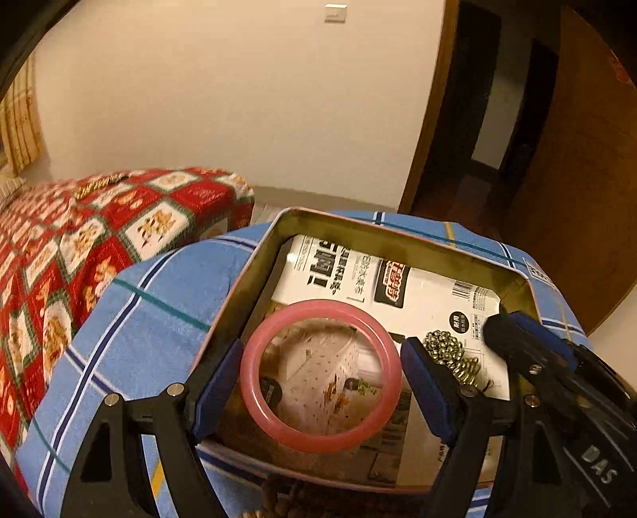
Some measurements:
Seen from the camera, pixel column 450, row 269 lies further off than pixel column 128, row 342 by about 0.045 m.
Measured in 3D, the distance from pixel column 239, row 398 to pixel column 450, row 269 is 0.174 m.
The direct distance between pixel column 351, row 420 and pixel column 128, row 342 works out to 0.157 m.
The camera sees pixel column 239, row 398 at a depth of 0.125 m.
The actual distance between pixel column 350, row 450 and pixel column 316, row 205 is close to 1.329 m.
